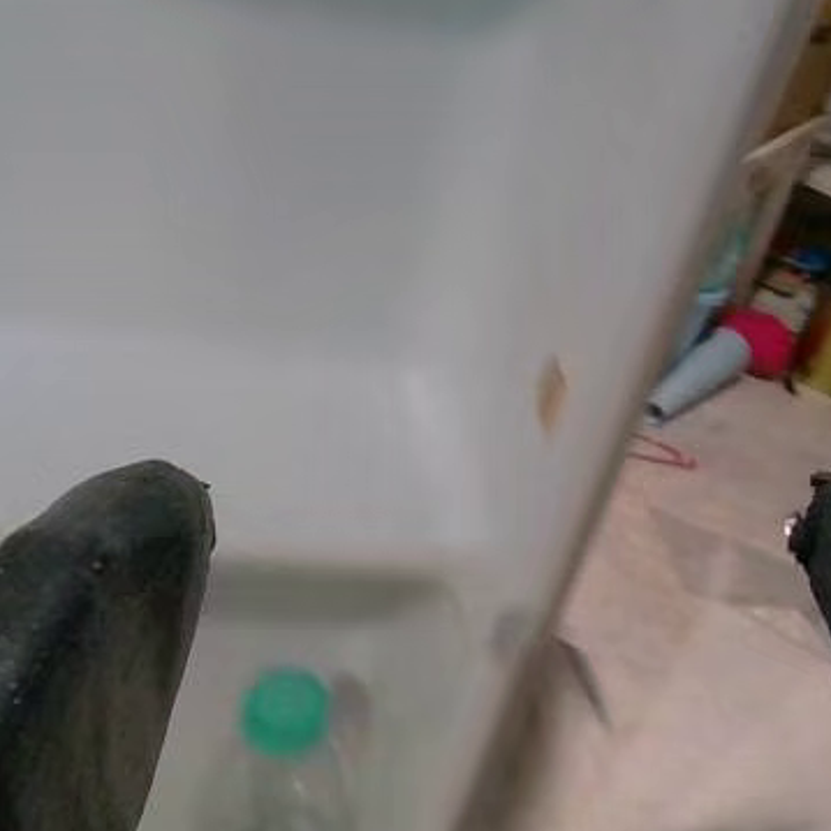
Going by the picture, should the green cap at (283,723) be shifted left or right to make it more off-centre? left
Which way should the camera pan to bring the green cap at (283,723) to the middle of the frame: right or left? left
